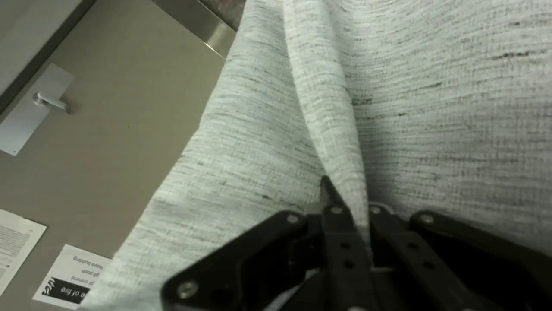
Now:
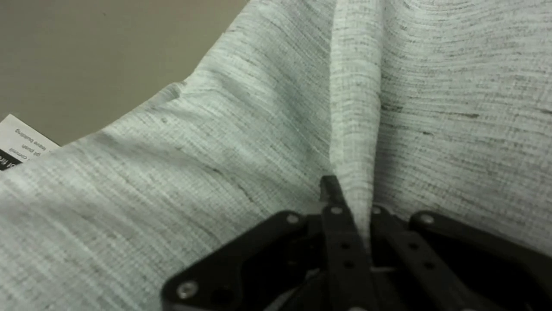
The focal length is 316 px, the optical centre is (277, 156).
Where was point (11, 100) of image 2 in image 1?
[64, 231]
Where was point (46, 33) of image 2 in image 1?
[83, 161]
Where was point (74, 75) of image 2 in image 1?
[114, 191]
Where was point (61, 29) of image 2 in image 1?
[95, 153]
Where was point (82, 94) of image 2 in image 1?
[124, 206]
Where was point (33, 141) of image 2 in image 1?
[91, 263]
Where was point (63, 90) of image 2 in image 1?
[107, 208]
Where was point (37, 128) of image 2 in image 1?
[91, 250]
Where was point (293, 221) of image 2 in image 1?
on the gripper
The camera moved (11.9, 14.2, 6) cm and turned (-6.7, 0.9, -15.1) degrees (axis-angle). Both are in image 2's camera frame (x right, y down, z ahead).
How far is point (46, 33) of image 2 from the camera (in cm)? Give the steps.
Same point in image 1: (83, 161)
Lens distortion: small
Without the rotation = (83, 161) rotated by (6.7, -0.9, 15.1) degrees = (84, 71)
Parallax in x = 84 − 46 = 38 px
Pixels from centre = 84 − 277 = -193 px
Depth = (focal length × move right − pixels from centre × move ahead) / parallax = (316 × 11.9 − (-193) × 6) / 38 = (3760.4 − (-1158)) / 38 = 4918.4 / 38 = 129.4 cm
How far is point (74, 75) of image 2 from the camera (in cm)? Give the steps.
Same point in image 1: (114, 191)
Lens distortion: small
Without the rotation = (114, 191) rotated by (6.7, -0.9, 15.1) degrees = (109, 110)
Parallax in x = 109 − 74 = 35 px
Pixels from centre = 109 − 277 = -168 px
Depth = (focal length × move right − pixels from centre × move ahead) / parallax = (316 × 11.9 − (-168) × 6) / 35 = (3760.4 − (-1008)) / 35 = 4768.4 / 35 = 136.2 cm
